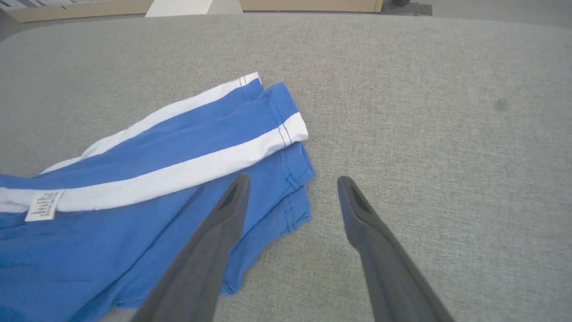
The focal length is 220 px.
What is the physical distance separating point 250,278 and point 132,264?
0.283ft

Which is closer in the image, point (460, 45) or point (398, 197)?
point (398, 197)

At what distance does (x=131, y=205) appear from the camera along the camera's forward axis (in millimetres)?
169

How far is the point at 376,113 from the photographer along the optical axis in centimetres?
19.4

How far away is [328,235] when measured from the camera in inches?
6.51

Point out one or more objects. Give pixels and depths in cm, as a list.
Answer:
- shorts (111, 232): 15.9 cm

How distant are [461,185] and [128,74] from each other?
1.169ft

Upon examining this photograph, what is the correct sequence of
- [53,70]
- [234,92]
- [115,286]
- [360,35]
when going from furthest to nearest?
1. [53,70]
2. [360,35]
3. [234,92]
4. [115,286]

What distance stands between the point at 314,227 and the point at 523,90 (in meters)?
0.22

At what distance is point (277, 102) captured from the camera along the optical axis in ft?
0.58

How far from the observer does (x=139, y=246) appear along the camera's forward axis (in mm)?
159

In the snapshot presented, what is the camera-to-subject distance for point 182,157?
0.18 metres

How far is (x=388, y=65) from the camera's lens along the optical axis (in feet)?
0.70

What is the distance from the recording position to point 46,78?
28.5 centimetres

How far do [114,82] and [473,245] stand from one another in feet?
1.26

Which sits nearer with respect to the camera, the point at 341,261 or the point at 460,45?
the point at 341,261

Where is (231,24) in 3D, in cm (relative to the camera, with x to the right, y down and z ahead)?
(-6.8, -16.6, 26.8)

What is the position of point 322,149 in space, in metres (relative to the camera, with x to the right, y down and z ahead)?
(0.030, -0.009, 0.189)
